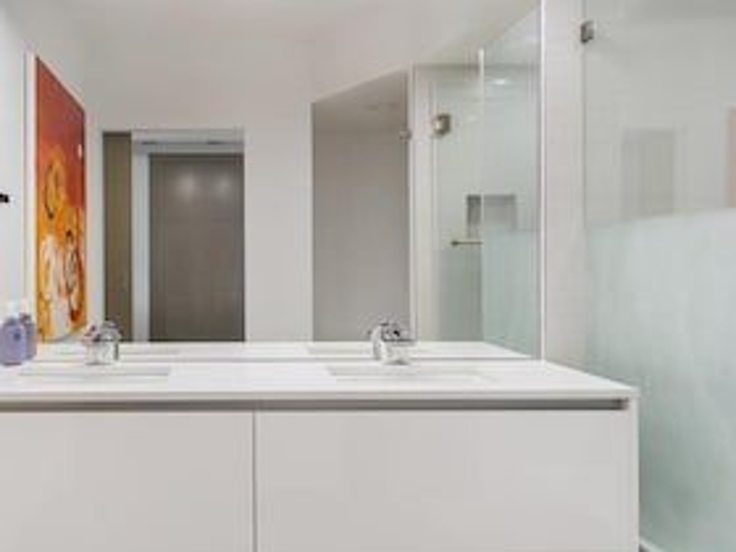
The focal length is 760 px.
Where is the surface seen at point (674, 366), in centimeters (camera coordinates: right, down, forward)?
(71, 22, 203)

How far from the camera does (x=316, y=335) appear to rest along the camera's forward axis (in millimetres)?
2244

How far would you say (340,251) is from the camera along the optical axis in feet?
7.32

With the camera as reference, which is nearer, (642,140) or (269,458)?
(269,458)

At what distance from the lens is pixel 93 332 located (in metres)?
2.09

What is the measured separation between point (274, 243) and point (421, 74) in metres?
0.64

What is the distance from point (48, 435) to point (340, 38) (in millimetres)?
1357

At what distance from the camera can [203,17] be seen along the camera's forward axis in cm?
213

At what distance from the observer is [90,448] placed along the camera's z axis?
1642 millimetres

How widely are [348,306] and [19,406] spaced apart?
38.7 inches

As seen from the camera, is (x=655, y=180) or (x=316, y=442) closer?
(x=316, y=442)

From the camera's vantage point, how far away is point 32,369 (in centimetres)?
194

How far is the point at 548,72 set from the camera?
2.38 m

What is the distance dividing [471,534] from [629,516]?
0.36m

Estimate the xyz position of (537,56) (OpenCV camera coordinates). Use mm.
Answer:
(469, -645, 2366)

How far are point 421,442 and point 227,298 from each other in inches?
28.8

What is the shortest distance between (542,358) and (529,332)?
0.09 metres

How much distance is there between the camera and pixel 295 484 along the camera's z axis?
1742mm

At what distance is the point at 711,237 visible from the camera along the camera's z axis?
1.89m

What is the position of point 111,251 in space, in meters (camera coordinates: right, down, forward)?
(-0.76, -0.07, 2.15)

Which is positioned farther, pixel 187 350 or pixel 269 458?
pixel 187 350
